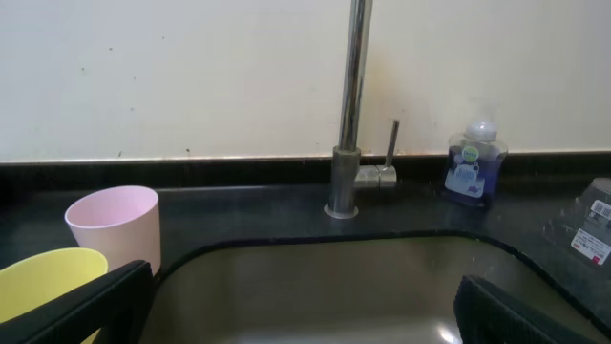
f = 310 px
Question: What is the true 3D distance from the pink cup located at (113, 216) to the yellow cup located at (41, 277)?
Answer: My estimate is 9.2 cm.

Question: Please estimate how far the faucet located at (353, 177) lies from the blue soap bottle located at (478, 152).
Answer: Just about 19.7 cm.

Question: What's the range from the camera to the yellow cup located at (41, 277)?
Answer: It's roughly 23.5 cm from the lens.

Question: What's your best estimate of how long the blue soap bottle is?
Answer: 12.6 cm.

